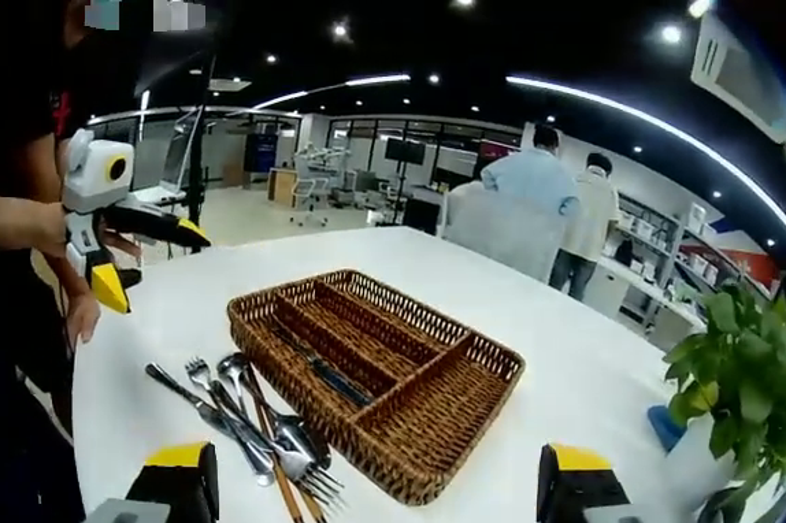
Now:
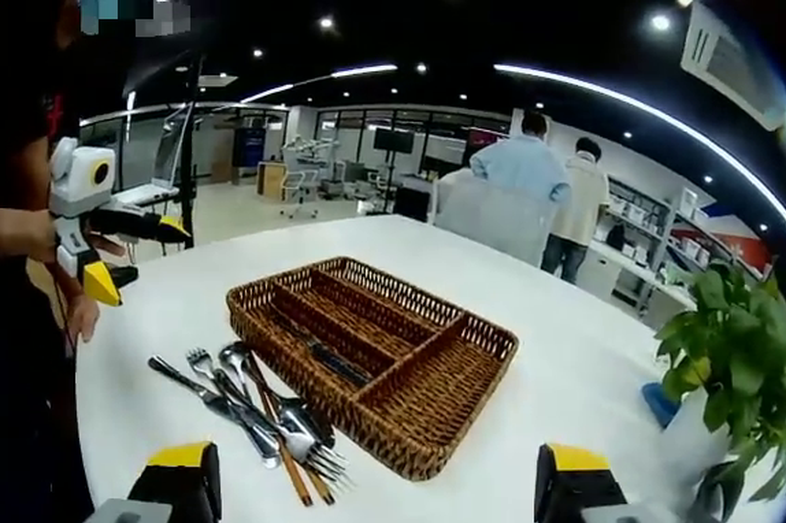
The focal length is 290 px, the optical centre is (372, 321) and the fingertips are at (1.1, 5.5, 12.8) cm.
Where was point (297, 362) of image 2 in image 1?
[296, 378]
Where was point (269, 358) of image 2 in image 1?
[267, 371]
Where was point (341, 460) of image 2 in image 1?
[336, 482]
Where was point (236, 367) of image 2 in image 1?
[233, 379]
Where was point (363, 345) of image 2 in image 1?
[364, 364]
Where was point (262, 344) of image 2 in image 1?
[261, 357]
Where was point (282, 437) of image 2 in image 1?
[277, 455]
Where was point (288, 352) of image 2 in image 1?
[286, 368]
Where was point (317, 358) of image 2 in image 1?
[317, 373]
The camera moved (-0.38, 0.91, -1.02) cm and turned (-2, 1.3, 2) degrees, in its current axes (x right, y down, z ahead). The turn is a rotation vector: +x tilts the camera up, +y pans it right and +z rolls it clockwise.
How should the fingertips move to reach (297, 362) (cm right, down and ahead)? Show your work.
Same point in image 1: (296, 378)
Lens distortion: small
With the camera's turn undone = (296, 378) rotated by (2, -1.3, -2) degrees = (291, 371)
Disparity in y = 371 − 362 = 9 px, too small to triangulate
Depth ≈ 29.4 cm
Right of the camera ≈ -7.9 cm
Down from the camera ≈ 4.3 cm
Offset = (right, down, depth) − fingertips = (-7.9, 4.3, 29.4) − (1.1, 5.5, 12.8) = (-9.0, -1.2, 16.6) cm
Would the fingertips close on that exact spot? no
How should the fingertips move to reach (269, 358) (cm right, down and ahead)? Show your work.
Same point in image 1: (267, 371)
Lens distortion: small
With the camera's turn undone = (267, 371) rotated by (2, -1.3, -2) degrees = (262, 365)
Disparity in x = 262 − 269 = -7 px, too small to triangulate
Depth ≈ 33.6 cm
Right of the camera ≈ -12.7 cm
Down from the camera ≈ 4.5 cm
Offset = (right, down, depth) − fingertips = (-12.7, 4.5, 33.6) − (1.1, 5.5, 12.8) = (-13.8, -1.0, 20.8) cm
Would the fingertips close on that exact spot? no
